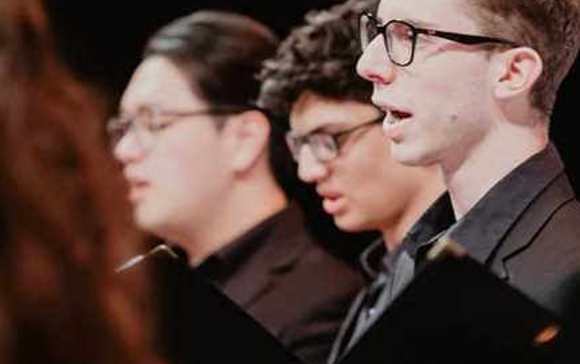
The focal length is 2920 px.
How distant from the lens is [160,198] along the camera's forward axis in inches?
365

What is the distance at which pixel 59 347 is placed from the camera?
268cm

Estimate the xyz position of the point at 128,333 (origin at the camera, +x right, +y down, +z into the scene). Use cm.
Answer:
(-16, 15, 283)

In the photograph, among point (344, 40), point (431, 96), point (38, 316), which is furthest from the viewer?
point (344, 40)

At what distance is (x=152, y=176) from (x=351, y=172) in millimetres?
1290

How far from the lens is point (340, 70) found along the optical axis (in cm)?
828

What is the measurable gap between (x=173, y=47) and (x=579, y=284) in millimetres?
4120

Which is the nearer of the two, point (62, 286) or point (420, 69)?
point (62, 286)

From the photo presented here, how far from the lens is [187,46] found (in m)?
9.36

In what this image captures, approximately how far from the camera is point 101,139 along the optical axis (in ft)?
10.1

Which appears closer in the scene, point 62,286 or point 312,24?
point 62,286

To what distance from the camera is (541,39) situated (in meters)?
6.23

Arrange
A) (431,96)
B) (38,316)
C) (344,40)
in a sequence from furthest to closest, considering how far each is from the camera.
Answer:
(344,40)
(431,96)
(38,316)

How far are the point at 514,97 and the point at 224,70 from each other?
3349 millimetres

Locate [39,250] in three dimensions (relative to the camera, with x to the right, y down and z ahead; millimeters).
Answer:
(-232, 63, 2708)

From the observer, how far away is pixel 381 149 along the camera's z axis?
8161 mm

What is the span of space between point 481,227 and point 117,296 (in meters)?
3.06

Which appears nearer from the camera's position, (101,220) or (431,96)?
(101,220)

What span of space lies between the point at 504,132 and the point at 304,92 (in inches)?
90.9

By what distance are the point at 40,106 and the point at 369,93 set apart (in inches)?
215

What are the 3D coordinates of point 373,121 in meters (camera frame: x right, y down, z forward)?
(0.24, -0.17, 8.27)

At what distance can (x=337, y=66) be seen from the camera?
826 centimetres

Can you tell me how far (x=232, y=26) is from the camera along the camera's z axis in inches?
366
